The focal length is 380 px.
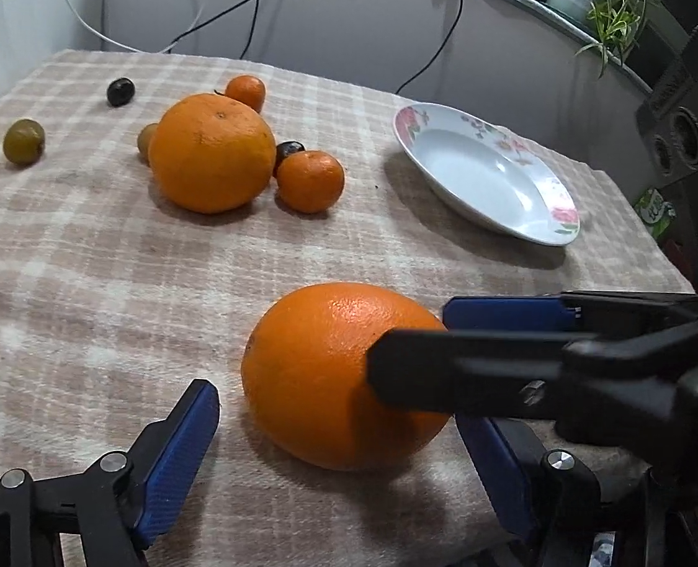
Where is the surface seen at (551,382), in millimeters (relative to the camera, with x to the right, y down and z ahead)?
(38, 18, 62)

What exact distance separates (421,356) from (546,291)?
0.206 m

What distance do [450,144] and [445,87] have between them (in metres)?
0.305

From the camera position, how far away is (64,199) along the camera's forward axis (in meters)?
0.171

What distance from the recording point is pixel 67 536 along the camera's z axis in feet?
0.273

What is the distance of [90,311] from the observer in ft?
0.457

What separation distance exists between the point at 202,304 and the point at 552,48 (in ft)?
2.162

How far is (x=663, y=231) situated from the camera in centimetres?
68.6

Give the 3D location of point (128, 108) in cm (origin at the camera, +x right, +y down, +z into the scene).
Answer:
(-17.6, -14.1, 24.5)

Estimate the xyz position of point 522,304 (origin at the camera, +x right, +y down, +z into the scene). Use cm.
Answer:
(7.3, 0.9, 14.9)

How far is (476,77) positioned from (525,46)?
10.5 centimetres

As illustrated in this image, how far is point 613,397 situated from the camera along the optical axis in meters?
0.052

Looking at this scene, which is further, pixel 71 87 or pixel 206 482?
pixel 71 87

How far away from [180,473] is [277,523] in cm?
5.5

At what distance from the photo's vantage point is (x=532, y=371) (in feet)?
0.216

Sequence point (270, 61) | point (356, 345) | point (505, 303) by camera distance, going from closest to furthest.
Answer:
point (356, 345) < point (505, 303) < point (270, 61)

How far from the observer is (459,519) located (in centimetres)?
13.6

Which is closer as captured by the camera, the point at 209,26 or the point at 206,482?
the point at 206,482

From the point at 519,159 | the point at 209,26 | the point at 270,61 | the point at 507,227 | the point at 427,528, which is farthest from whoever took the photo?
the point at 270,61

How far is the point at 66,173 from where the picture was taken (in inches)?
7.23

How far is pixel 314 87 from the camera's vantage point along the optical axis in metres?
0.351

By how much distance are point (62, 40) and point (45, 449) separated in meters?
0.479

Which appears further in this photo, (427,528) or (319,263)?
(319,263)
